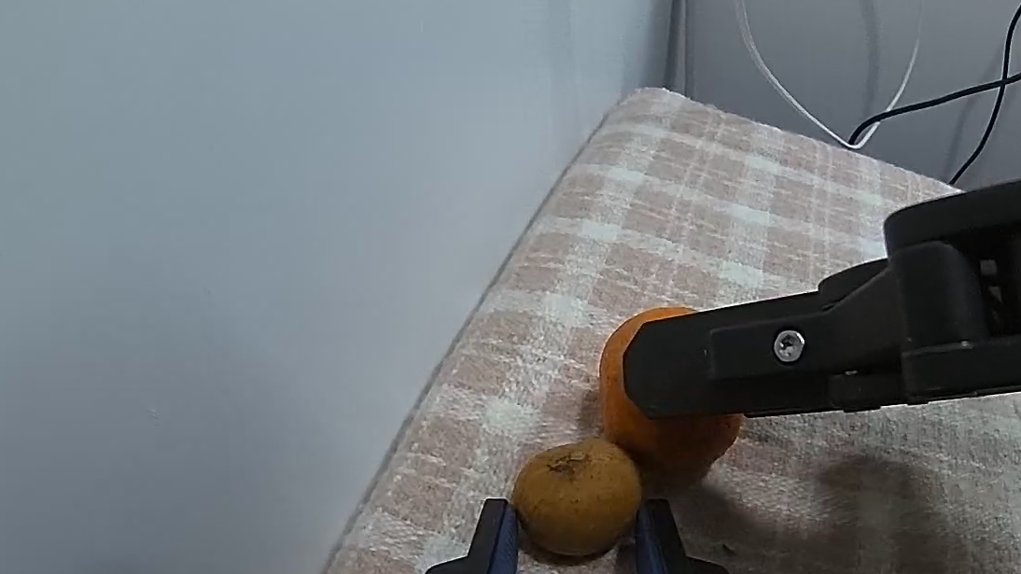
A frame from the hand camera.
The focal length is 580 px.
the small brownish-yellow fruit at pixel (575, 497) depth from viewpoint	11.5 centimeters
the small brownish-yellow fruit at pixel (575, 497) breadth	2.7 centimeters
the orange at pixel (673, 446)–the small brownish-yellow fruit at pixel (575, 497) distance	2.2 centimeters
